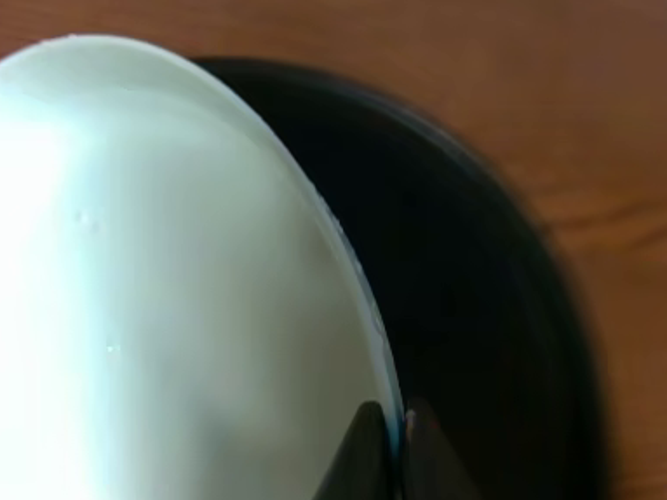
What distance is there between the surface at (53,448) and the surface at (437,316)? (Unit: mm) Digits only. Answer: 202
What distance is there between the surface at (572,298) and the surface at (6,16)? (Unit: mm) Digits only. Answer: 365
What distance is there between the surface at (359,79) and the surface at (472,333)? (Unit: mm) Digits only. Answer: 177
